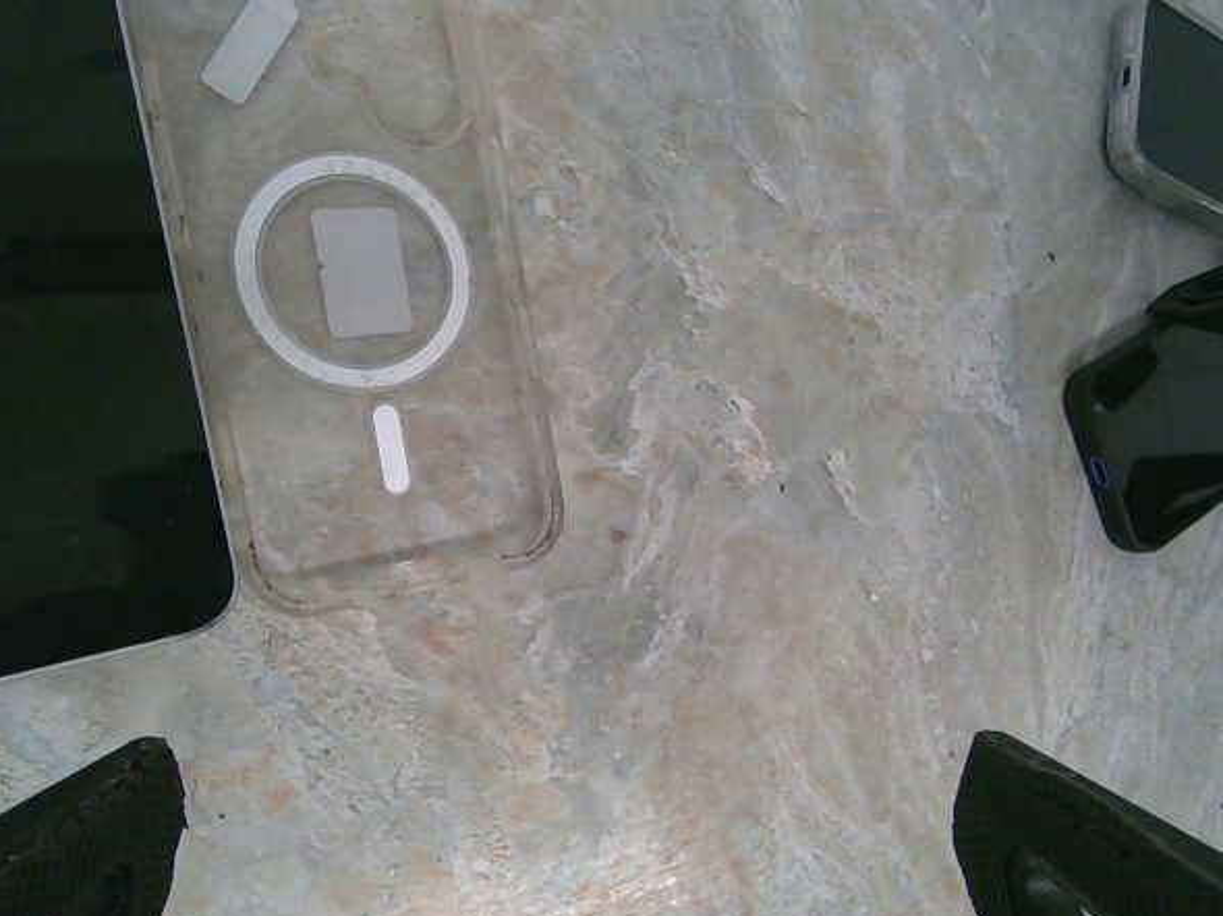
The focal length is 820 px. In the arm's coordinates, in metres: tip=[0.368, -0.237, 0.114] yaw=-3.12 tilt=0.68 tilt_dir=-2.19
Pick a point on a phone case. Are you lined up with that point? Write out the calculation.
Phone case: at (367, 108)
Where the gripper would land if lowered straight down: (372, 661)
Gap right in the picture ≈ -0.002 m
Gap up in the picture ≈ 0.132 m
Picture right, in the arm's axes = (cos(yaw), sin(yaw)) = (cos(-3.12), sin(-3.12)) = (-1.000, -0.022)
Picture up, in the arm's axes = (-sin(yaw), cos(yaw)) = (0.022, -1.000)
Move = gap right × picture right + gap up × picture up = -0.002 × (-1.000, -0.022) + 0.132 × (0.022, -1.000) = (0.005, -0.132) m
New position = tip + move = (0.368, -0.237) + (0.005, -0.132) = (0.373, -0.369) m
Distance to move = √(0.005² + (-0.132)²) = 0.132 m
Lined up (within 0.02 m)? 0.132 ≥ 0.02, so no
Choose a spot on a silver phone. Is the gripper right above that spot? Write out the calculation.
Silver phone: at (1165, 88)
Where the gripper would land if lowered straight down: (372, 661)
Gap right in the picture ≈ 0.292 m
Gap up in the picture ≈ 0.196 m
Picture right, in the arm's axes = (cos(yaw), sin(yaw)) = (cos(-3.12), sin(-3.12)) = (-1.000, -0.022)
Picture up, in the arm's axes = (-sin(yaw), cos(yaw)) = (0.022, -1.000)
Move = gap right × picture right + gap up × picture up = 0.292 × (-1.000, -0.022) + 0.196 × (0.022, -1.000) = (-0.288, -0.202) m
New position = tip + move = (0.368, -0.237) + (-0.288, -0.202) = (0.080, -0.439) m
Distance to move = √((-0.288)² + (-0.202)²) = 0.352 m
Lined up (within 0.02 m)? 0.352 ≥ 0.02, so no
